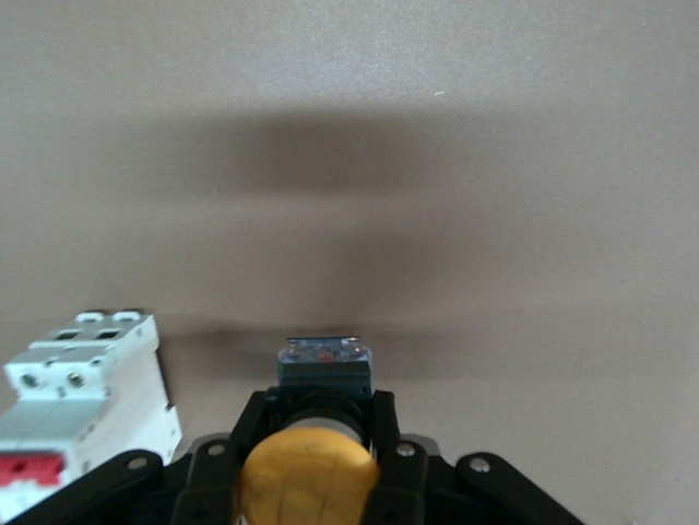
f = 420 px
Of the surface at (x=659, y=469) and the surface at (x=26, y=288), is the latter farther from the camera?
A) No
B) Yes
A
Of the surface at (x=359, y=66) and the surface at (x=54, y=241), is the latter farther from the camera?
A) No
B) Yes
B
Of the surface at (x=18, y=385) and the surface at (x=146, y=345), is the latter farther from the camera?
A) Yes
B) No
A
